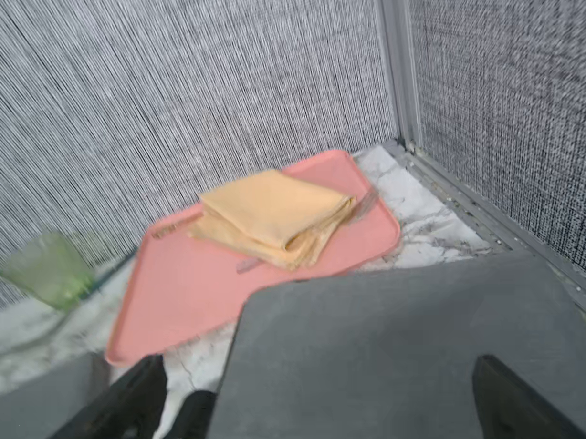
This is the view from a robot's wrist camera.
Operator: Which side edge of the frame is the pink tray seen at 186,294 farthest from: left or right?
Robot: Right.
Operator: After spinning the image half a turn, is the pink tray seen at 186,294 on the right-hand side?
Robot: Yes.
